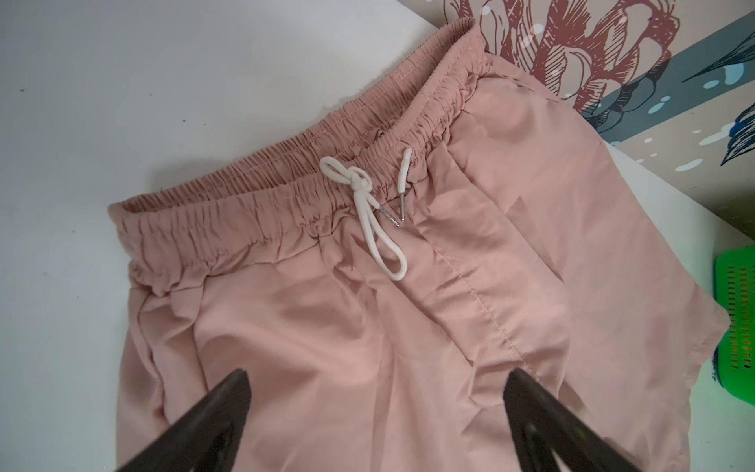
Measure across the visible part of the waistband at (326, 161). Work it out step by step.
True size ≈ 27.6 cm
Edge pixels: (129, 267), (475, 83)
Size in the image = √((475 − 129)² + (267 − 83)²) = 392 px
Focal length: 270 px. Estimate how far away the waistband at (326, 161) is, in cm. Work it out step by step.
Depth = focal length × true size ÷ size in the image = 270 × 27.6 ÷ 392 = 19.0 cm
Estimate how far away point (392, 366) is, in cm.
18.8
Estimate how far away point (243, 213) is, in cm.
16.4
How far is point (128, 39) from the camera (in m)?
0.164
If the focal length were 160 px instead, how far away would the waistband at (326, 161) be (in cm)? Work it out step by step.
Depth = focal length × true size ÷ size in the image = 160 × 27.6 ÷ 392 = 11.3 cm
